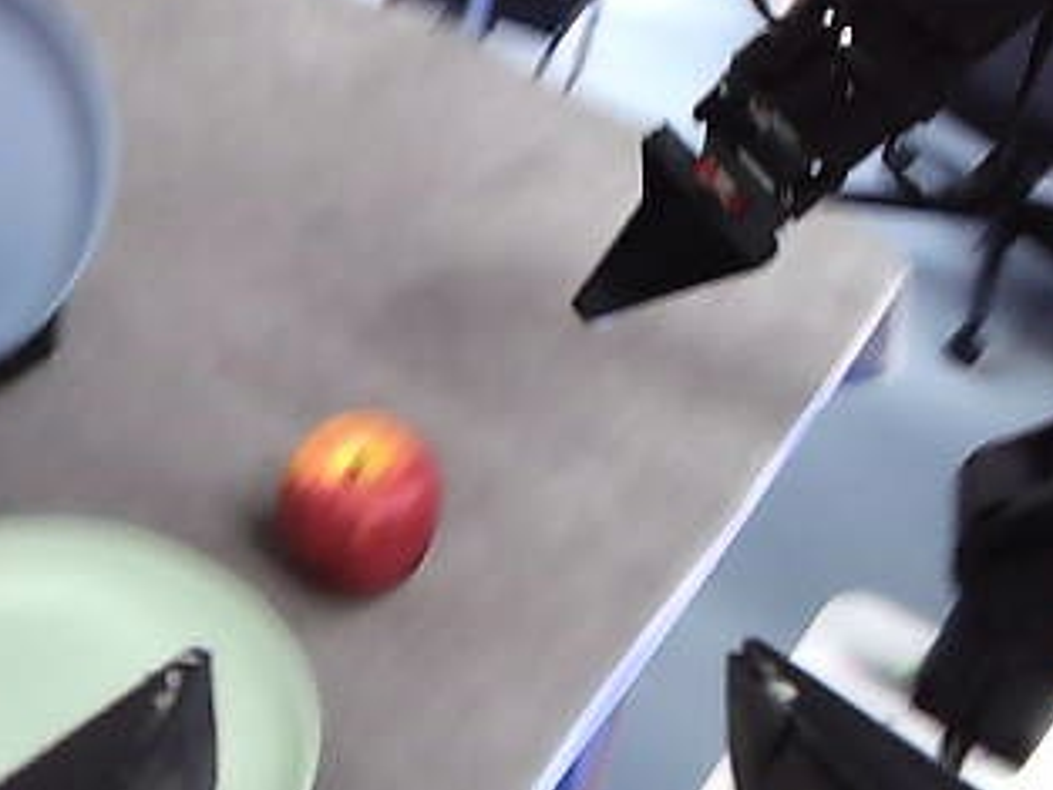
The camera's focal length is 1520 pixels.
<question>The green plate near (x=18, y=707) is where the apple has to end up. Which way does it move, left or right?
(a) right
(b) left</question>
<answer>(b)</answer>
<question>Does the apple come in narrower than 3 cm?
(a) Yes
(b) No</question>
<answer>(b)</answer>
<question>The direction from the apple to the green plate near (x=18, y=707) in the image: down or up?
(a) up
(b) down</question>
<answer>(b)</answer>
